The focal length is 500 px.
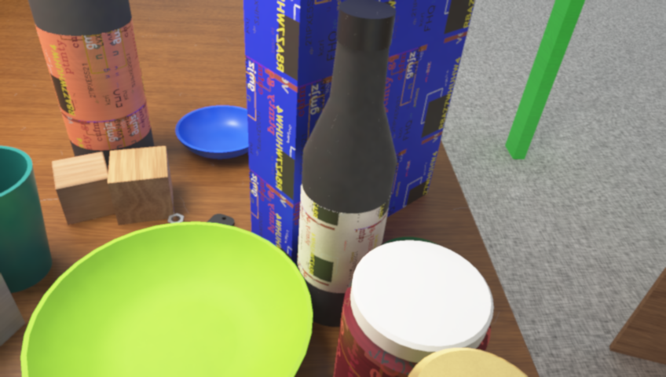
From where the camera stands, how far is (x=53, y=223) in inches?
17.43

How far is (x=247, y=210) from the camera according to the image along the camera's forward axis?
1.560 feet

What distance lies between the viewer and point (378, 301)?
0.267 meters

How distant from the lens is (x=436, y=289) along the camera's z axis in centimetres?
27.7

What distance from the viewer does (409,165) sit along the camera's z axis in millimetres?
459

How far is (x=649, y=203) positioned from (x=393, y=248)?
171.2 centimetres

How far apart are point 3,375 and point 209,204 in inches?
8.22

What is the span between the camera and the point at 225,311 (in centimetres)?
37.8

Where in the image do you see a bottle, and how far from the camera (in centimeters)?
[348, 161], 28.9 centimeters

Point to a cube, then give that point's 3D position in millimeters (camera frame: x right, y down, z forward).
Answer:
[140,184], at (-165, -3, 427)

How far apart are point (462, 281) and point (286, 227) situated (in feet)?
0.510

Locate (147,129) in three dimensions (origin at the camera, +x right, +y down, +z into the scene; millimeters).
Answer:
(-183, -58, 492)

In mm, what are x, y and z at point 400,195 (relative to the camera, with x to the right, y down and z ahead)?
(64, 6, 477)

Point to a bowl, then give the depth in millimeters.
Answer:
[215,131], 572 millimeters

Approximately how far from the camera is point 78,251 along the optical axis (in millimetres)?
419

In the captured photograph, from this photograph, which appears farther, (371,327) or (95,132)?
(95,132)

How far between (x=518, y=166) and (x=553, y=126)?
0.377m

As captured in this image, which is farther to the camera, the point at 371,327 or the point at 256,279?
the point at 256,279

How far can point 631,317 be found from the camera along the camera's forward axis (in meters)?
1.124

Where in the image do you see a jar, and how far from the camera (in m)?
(410,309), 0.265 m

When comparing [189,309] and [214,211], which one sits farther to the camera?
[214,211]
